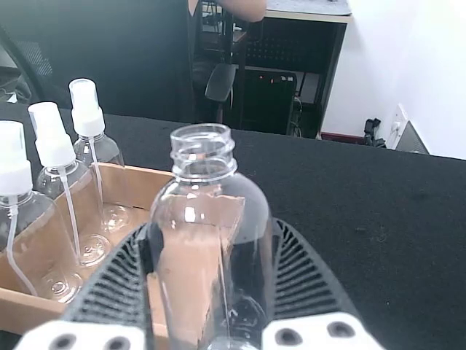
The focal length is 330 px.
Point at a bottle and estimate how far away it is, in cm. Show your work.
Location: (211, 213)
Edges: (163, 238), (271, 235)
Size in pixels = √((271 - 163)² + (238 - 235)²) = 108 px
Real size ≈ 3.7 cm
Depth = focal length · real size / size in pixels = 330 · 3.7 / 108 = 11.3 cm
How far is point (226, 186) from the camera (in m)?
0.112
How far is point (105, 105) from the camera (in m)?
0.821
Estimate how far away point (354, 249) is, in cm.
31.3
